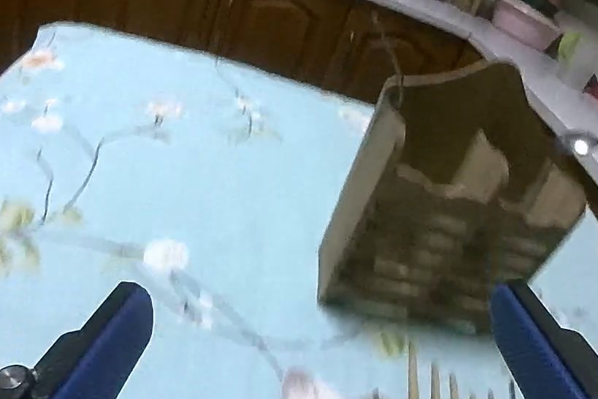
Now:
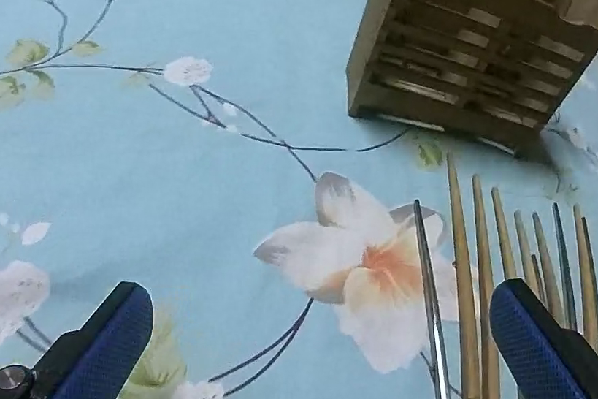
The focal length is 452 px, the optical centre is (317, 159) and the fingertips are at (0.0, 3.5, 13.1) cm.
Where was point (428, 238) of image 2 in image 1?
out of view
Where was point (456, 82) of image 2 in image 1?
[422, 280]
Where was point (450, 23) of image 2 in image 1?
[419, 232]
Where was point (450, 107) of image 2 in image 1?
[415, 299]
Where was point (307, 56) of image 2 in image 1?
[281, 237]
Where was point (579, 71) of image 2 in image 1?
[543, 259]
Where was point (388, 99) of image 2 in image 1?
[355, 292]
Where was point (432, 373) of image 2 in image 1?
out of view
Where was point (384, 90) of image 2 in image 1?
[352, 287]
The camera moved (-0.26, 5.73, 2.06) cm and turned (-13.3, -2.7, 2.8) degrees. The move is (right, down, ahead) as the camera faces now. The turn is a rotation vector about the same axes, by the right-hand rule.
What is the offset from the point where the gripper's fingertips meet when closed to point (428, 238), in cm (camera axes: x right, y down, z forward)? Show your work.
Match in image 1: out of view, so can't triangulate
Depth by eye ≈ 23.8 cm
Right of the camera ≈ 6.1 cm
Down from the camera ≈ 4.3 cm
Offset = (right, down, depth) - fingertips = (6.1, 4.3, 23.8) - (0.0, 3.5, 13.1) = (6.1, 0.8, 10.7) cm
Between the fingers? no
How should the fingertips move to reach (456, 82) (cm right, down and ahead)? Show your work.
Match in image 1: (422, 280)
Lens distortion: too large to triangulate
Depth by eye ≈ 27.6 cm
Right of the camera ≈ 8.9 cm
Down from the camera ≈ -4.9 cm
Offset = (right, down, depth) - fingertips = (8.9, -4.9, 27.6) - (0.0, 3.5, 13.1) = (8.9, -8.4, 14.5) cm
Between the fingers? no
